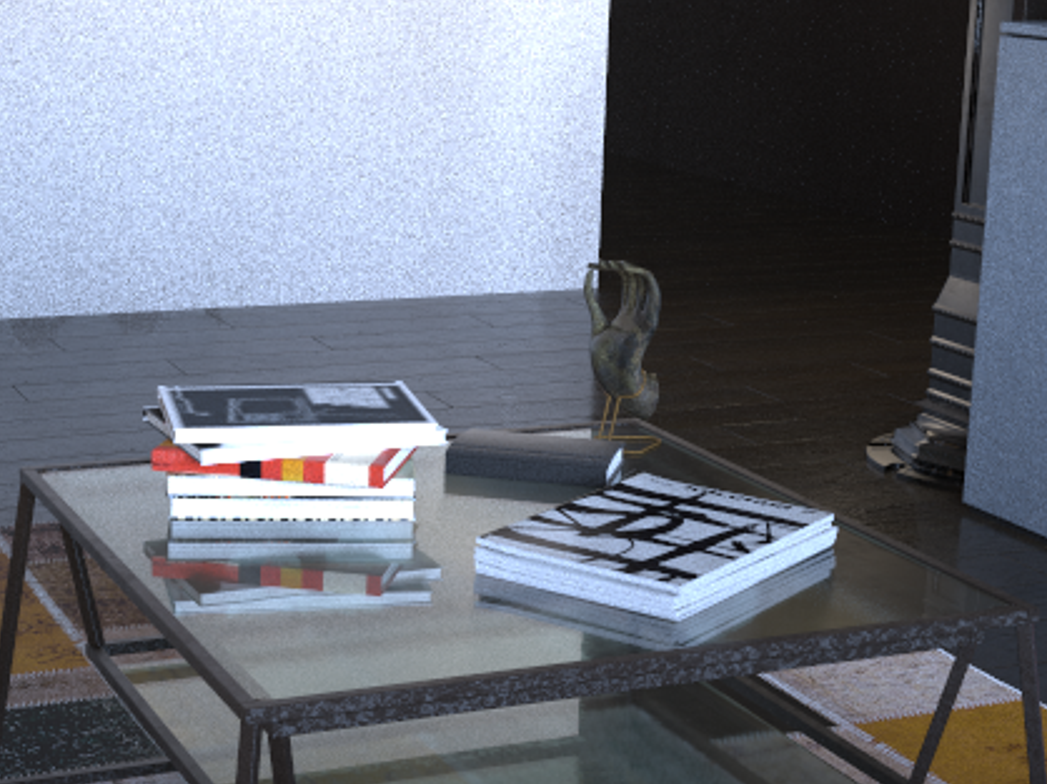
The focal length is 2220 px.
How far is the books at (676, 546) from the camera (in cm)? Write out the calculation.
Endpoints: (474, 555), (835, 526)
True span ≈ 34.8 cm
Apparent span = √((835 − 474)² + (555 − 526)²) = 362 px
Distance from the camera = focal length × true span ÷ apparent span = 2220 × 34.8 ÷ 362 = 213.4 cm
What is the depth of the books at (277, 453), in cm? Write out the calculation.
Endpoints: (142, 419), (445, 434)
True span ≈ 31.7 cm
Apparent span = √((445 − 142)² + (434 − 419)²) = 303 px
Distance from the camera = focal length × true span ÷ apparent span = 2220 × 31.7 ÷ 303 = 232.3 cm
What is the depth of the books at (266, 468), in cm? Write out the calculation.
Endpoints: (150, 463), (404, 468)
True span ≈ 26.4 cm
Apparent span = √((404 − 150)² + (468 − 463)²) = 254 px
Distance from the camera = focal length × true span ÷ apparent span = 2220 × 26.4 ÷ 254 = 230.7 cm
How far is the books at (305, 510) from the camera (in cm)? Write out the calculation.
Endpoints: (170, 507), (412, 510)
True span ≈ 25.5 cm
Apparent span = √((412 − 170)² + (510 − 507)²) = 242 px
Distance from the camera = focal length × true span ÷ apparent span = 2220 × 25.5 ÷ 242 = 233.9 cm
